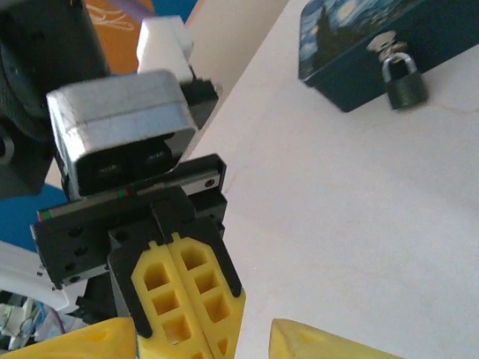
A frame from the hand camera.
Is the gripper's right side, from the camera's view, the side facing the padlock? Format: JSON
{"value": "yes"}
Would a leftward sideways sweep of the gripper, in the camera's view, be the direction that could clip the padlock? Format: JSON
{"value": "no"}
